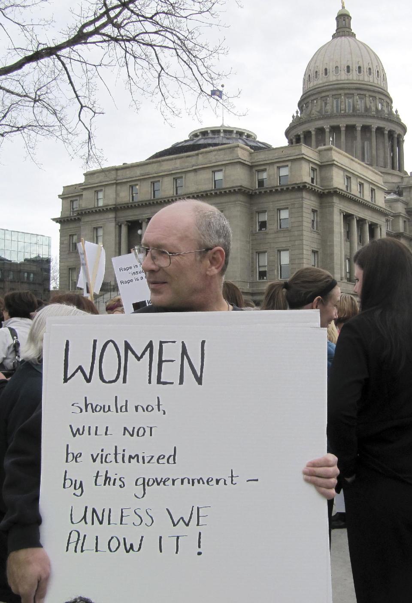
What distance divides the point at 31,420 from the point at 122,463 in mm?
451

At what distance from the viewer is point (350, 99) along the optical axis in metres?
73.3

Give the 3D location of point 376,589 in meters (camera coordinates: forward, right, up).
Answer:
(2.44, 0.72, -1.21)

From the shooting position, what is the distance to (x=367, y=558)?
248cm

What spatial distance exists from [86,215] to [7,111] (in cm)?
4560

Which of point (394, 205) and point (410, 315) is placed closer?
point (410, 315)

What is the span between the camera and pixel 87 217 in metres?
54.2

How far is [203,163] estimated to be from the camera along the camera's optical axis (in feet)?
158

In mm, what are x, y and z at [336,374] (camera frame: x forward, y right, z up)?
(2518, 569, -317)

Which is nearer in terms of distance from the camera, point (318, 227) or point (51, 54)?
point (51, 54)

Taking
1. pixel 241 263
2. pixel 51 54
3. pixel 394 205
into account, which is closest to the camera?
pixel 51 54

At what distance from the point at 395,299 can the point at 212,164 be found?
4623 centimetres

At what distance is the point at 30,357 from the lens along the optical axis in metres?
2.33

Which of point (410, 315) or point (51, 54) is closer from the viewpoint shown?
point (410, 315)

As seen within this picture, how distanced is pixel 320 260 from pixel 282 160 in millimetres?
8678

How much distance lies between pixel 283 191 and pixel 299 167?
7.45 feet

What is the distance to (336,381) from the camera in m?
2.50

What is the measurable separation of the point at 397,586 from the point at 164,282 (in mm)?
1587

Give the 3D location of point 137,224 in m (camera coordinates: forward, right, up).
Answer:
(52.66, -6.24, 7.06)

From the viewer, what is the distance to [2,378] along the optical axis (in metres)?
3.27

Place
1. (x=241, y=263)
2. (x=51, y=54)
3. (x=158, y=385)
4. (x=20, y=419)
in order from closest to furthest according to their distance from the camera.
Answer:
(x=158, y=385), (x=20, y=419), (x=51, y=54), (x=241, y=263)

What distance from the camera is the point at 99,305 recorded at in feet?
148

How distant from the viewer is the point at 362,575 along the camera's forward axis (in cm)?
248
